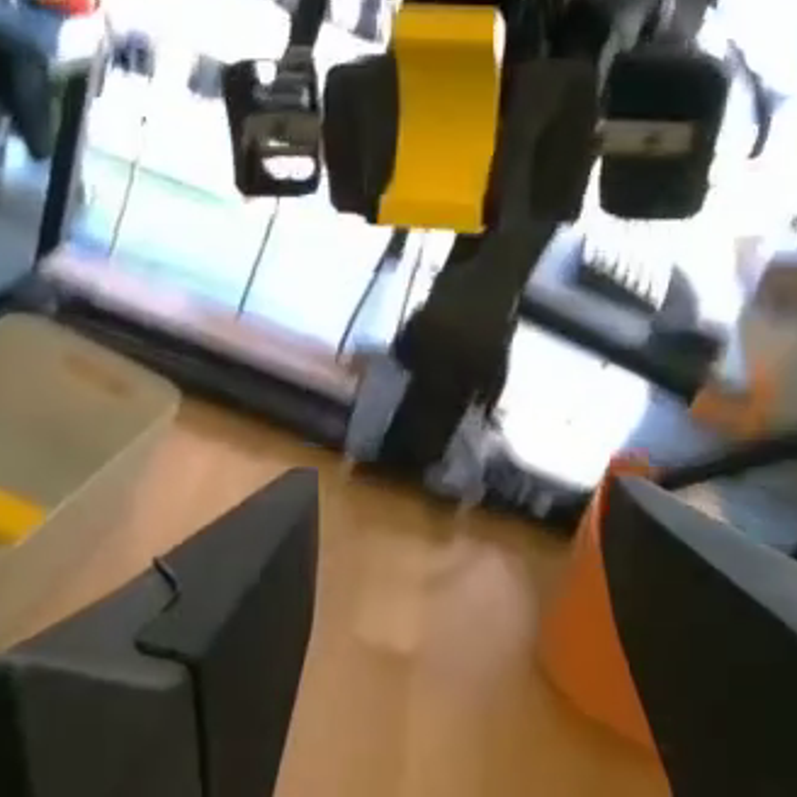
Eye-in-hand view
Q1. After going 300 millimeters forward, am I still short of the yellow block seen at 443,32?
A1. no

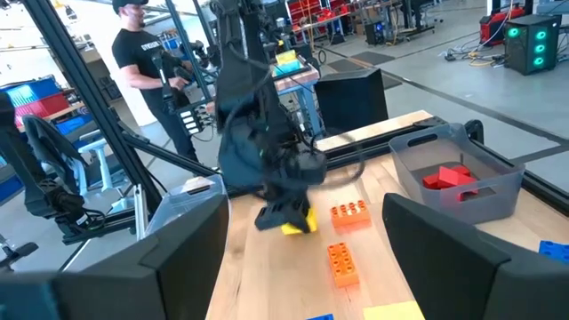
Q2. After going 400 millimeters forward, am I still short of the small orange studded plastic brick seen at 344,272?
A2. no

